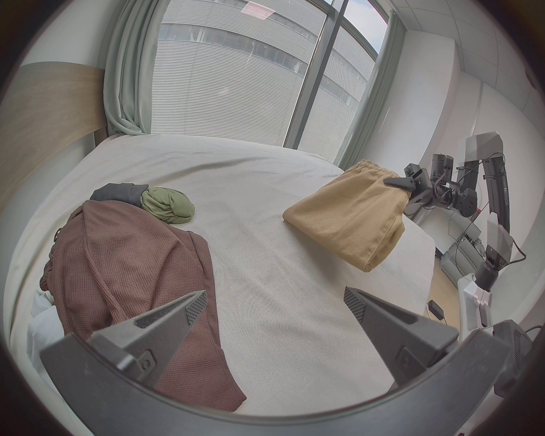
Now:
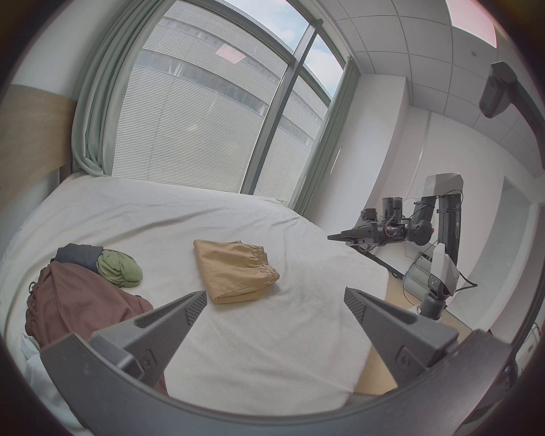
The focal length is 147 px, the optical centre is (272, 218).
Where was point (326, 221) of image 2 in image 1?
hidden
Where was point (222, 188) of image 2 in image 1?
[265, 143]
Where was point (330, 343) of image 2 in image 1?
[393, 298]
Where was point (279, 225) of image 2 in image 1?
[328, 178]
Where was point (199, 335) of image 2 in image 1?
[262, 274]
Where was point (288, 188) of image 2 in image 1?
[333, 145]
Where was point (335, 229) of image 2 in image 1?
hidden
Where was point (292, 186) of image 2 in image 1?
[337, 144]
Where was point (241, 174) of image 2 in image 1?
[285, 128]
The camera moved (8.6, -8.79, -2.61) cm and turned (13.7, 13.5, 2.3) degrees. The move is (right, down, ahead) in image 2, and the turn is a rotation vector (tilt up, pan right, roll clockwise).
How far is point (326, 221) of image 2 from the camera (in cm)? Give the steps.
Match in image 1: hidden, so can't triangulate
Estimated depth ~ 214.6 cm
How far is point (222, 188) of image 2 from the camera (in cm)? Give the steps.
Match in image 1: (265, 143)
Lens distortion: small
Corrected for the turn = (265, 143) rotated by (-13.7, -13.5, -2.3) degrees = (229, 182)
Shift in x = 229 - 222 = 7 px, too small to triangulate
Estimated depth ~ 146.6 cm
